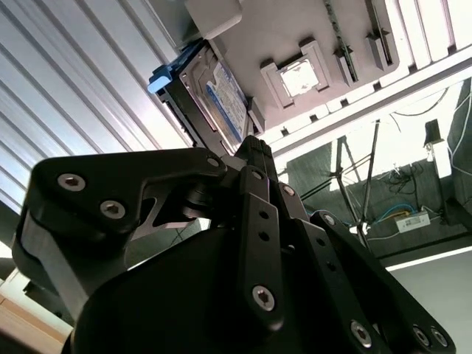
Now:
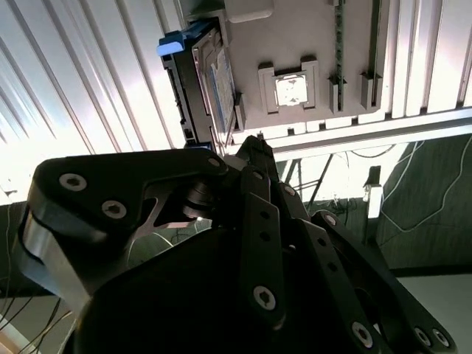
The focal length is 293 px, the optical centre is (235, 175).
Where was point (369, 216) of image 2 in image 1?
[441, 176]
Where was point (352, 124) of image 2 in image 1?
[375, 90]
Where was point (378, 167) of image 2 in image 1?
[435, 121]
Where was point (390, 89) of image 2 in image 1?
[406, 40]
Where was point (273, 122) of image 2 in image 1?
[293, 114]
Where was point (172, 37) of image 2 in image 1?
[159, 72]
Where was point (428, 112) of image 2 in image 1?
[459, 49]
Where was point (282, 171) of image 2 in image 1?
[330, 155]
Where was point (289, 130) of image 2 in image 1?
[311, 116]
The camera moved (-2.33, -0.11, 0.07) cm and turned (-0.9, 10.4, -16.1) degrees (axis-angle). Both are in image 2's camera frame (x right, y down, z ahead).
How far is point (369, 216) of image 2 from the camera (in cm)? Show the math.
Same point in image 1: (441, 176)
Lens distortion: small
Without the rotation = (441, 176) rotated by (0.9, -10.4, 16.1) degrees = (364, 216)
Disparity in x = 364 - 369 = -5 px, too small to triangulate
Depth by eye ≈ 142.8 cm
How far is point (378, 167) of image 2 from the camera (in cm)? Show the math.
Same point in image 1: (435, 121)
Lens distortion: small
Without the rotation = (435, 121) rotated by (0.9, -10.4, 16.1) degrees = (372, 167)
Disparity in x = 372 - 378 = -6 px, too small to triangulate
Depth by eye ≈ 135.7 cm
